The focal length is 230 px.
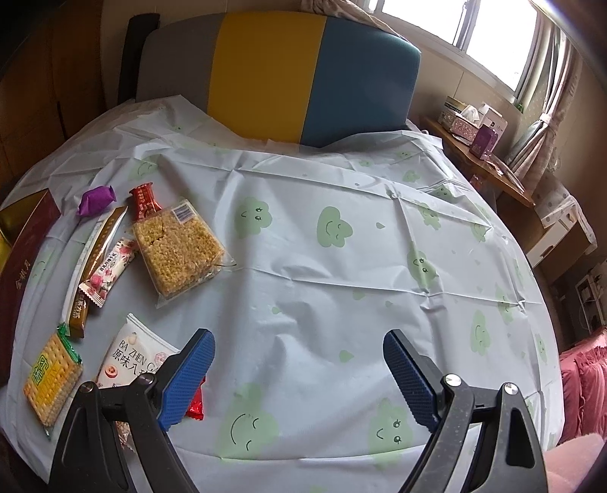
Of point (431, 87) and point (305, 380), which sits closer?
point (305, 380)

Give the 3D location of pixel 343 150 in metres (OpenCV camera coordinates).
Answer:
(0.156, -0.397, 0.729)

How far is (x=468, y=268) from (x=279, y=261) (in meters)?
0.279

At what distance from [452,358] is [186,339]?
264 millimetres

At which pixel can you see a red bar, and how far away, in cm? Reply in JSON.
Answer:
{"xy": [144, 197], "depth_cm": 23.4}

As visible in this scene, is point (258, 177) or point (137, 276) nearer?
point (137, 276)

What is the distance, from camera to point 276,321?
0.198 metres

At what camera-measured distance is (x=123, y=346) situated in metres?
0.123

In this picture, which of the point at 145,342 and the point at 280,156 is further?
the point at 280,156

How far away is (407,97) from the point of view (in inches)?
24.52

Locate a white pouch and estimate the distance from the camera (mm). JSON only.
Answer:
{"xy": [131, 354], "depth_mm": 122}

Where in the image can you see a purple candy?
(95, 199)

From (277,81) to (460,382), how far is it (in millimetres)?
888

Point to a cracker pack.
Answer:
(51, 373)

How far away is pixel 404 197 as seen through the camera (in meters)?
0.343

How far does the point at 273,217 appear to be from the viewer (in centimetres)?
26.9

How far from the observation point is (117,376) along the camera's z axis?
10.9 cm

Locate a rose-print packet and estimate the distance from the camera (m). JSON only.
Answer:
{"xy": [108, 273], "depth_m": 0.173}

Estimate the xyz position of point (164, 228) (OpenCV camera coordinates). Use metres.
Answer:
(-0.134, -0.036, 0.205)

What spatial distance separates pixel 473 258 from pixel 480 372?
18.6 centimetres

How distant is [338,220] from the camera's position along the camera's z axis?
11.26 inches

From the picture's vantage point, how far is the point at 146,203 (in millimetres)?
230
